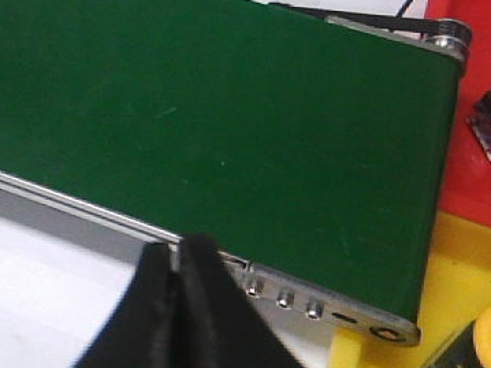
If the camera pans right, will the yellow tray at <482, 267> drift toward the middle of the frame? yes
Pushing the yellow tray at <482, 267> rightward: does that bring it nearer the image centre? no
